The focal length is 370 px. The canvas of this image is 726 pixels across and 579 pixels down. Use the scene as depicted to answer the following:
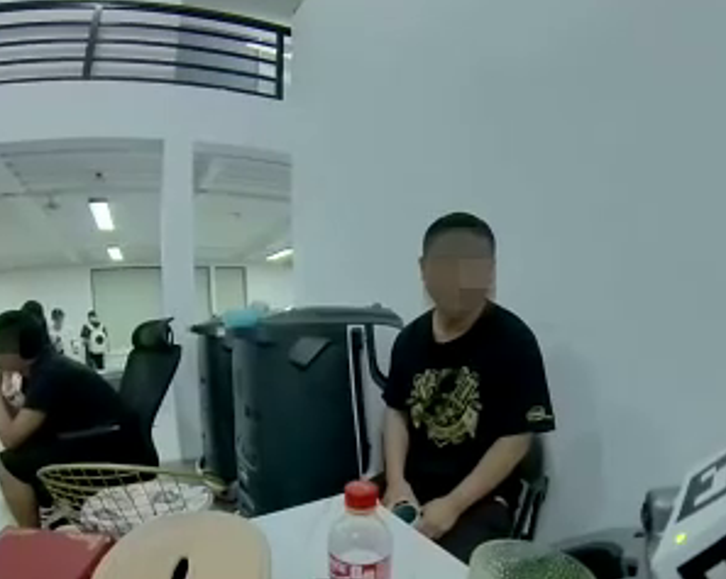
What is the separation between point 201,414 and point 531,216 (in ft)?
6.562

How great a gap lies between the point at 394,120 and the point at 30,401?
2.041 meters

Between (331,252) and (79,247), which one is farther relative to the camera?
(79,247)

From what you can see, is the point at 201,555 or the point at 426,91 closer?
the point at 201,555

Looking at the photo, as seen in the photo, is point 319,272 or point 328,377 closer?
point 328,377

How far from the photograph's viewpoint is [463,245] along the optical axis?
876 mm

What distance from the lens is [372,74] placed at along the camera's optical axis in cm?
206.3

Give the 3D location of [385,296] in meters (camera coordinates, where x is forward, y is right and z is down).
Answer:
(1.881, 0.111, 0.035)

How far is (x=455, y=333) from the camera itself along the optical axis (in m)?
0.980

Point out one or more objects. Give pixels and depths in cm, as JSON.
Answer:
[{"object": "cup", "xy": [536, 577], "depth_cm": 17.2}]

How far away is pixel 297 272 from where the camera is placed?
276.9cm

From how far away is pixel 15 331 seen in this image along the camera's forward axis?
3.587ft

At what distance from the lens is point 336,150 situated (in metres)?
2.363

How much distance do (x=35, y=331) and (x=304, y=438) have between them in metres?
1.193

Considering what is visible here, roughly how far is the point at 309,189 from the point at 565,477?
2337mm

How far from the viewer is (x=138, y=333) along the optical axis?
1.760m

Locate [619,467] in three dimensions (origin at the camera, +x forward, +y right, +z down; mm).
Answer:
(888, 776, 473)

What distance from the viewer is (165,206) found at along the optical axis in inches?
97.44
